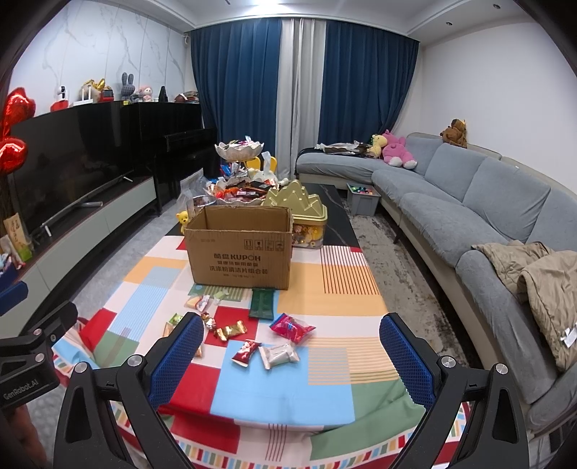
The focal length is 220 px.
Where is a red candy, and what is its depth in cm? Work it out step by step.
Pixel: (285, 326)
Opposite edges: (276, 319), (305, 335)
Span in the image = sqrt((305 - 276)^2 + (335 - 319)^2) = 33 px
Real span: about 6.2 cm
Distance = focal length * real span / span in the image = 220 * 6.2 / 33 = 41.3 cm
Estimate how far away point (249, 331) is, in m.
0.41
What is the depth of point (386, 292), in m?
1.09
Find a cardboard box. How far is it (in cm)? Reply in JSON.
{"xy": [235, 246], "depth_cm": 44.6}
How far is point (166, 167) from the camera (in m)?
1.80
